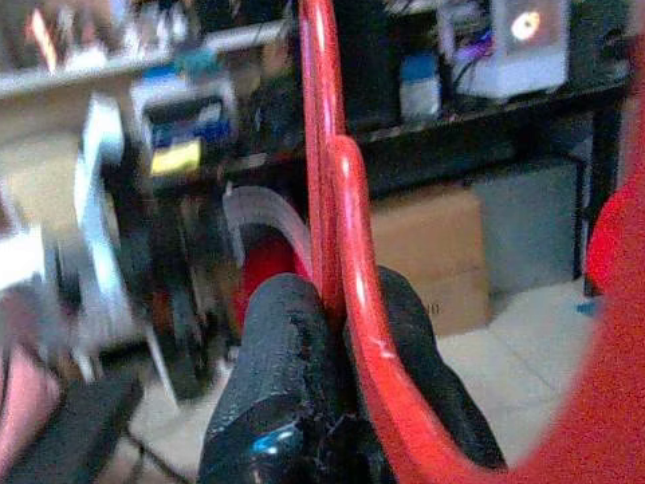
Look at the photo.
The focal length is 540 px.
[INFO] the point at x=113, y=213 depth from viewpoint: 0.27 metres
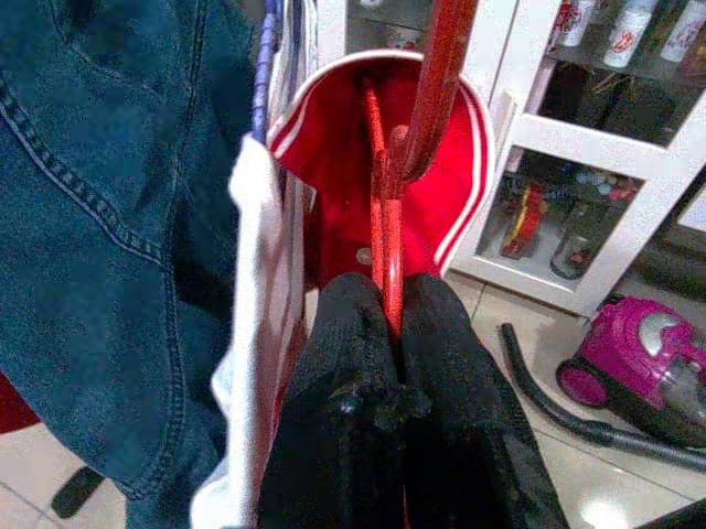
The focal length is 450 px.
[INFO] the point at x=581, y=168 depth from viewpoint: 0.89 metres
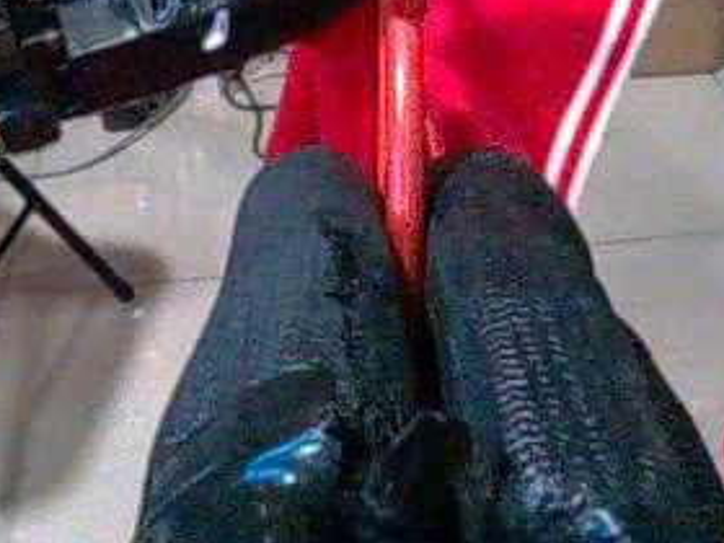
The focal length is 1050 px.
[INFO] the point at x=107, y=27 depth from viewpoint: 0.19 metres
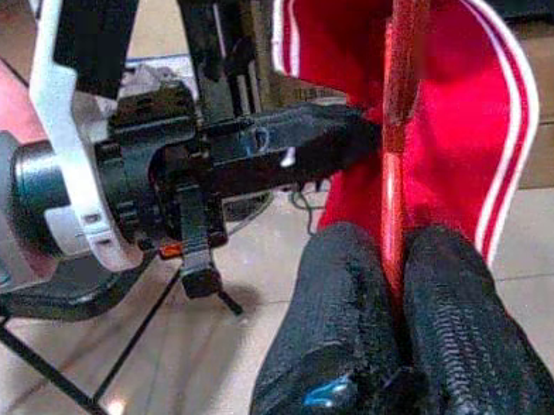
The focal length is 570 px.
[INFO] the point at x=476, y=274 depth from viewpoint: 0.07 metres
